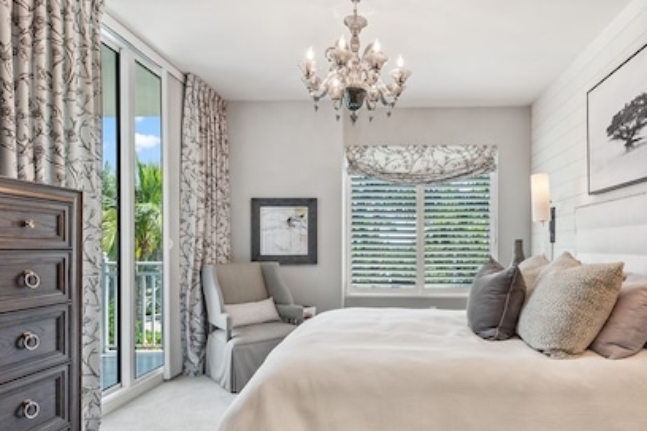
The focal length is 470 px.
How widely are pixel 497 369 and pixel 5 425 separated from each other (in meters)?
1.76

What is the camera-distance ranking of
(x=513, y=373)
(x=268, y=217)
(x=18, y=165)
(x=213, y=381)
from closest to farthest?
(x=513, y=373) < (x=18, y=165) < (x=213, y=381) < (x=268, y=217)

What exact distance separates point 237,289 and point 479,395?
3.14m

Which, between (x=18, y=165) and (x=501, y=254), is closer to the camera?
(x=18, y=165)

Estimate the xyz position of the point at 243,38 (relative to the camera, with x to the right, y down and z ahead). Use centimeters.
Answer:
(-55, -127, 364)

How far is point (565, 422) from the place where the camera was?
1576 millimetres

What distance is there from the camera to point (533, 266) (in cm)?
275

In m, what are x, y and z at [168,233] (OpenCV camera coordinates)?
(-1.27, 0.17, 4.21)

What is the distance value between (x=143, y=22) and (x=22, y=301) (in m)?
2.32

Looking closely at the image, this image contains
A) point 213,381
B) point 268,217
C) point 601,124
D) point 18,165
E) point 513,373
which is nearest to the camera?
point 513,373

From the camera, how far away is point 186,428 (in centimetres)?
307

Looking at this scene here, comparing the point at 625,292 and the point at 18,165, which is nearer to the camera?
the point at 625,292

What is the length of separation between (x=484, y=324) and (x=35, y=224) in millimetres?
1944

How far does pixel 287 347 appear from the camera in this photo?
2130 millimetres

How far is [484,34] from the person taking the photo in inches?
130

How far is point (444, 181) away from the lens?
5014mm

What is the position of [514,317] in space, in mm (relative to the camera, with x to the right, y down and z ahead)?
(933, 499, 2178)

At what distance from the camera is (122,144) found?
377 cm

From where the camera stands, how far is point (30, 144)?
2.54 meters

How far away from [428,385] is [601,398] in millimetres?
629

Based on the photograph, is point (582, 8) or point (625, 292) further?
point (582, 8)

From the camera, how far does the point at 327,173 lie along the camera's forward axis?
5062 millimetres

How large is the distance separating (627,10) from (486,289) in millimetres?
2027
